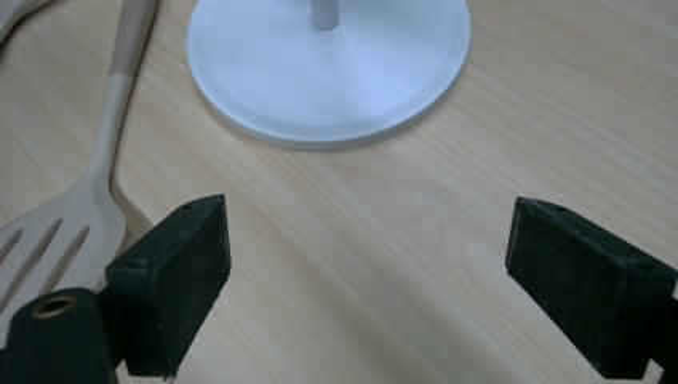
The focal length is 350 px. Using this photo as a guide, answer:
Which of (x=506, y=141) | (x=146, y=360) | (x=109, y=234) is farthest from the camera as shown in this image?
(x=506, y=141)

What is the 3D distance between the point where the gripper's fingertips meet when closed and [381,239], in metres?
0.093

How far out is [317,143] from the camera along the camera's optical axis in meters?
0.217

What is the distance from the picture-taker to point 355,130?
216 mm

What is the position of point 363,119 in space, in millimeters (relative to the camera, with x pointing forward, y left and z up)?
(219, -17, 46)

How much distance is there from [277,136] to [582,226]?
175 mm

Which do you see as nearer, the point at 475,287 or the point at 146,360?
the point at 146,360

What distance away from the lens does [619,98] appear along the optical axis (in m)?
0.228

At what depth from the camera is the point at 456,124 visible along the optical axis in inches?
8.96

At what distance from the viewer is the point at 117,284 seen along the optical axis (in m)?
0.062

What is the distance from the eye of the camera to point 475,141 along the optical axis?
222 millimetres

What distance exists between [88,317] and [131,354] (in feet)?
0.046

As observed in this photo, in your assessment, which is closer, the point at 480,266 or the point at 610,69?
the point at 480,266

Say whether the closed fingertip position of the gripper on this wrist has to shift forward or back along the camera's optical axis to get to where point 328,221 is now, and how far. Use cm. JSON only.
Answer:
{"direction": "forward", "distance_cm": 9.5}

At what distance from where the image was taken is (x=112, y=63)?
0.247 m

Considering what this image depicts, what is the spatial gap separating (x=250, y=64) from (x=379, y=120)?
100 mm

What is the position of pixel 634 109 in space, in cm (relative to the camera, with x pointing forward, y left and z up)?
(22.4, -19.3, 5.4)

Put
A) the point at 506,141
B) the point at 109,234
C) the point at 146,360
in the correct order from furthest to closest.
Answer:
the point at 506,141, the point at 109,234, the point at 146,360

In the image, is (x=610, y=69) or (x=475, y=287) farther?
(x=610, y=69)

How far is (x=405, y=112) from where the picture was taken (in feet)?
0.716

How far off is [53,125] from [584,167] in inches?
14.01

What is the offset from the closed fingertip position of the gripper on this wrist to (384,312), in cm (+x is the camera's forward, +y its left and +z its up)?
(7.4, -1.6, -5.6)

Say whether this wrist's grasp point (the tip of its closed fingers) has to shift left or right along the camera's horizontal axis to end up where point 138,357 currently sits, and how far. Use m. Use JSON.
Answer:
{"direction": "left", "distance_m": 0.047}

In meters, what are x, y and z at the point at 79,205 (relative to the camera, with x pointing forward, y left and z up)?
(0.199, 0.150, -0.007)

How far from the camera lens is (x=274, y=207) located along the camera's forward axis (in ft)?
0.697

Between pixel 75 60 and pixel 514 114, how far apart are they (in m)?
0.326

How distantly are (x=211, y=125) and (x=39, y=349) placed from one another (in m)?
0.204
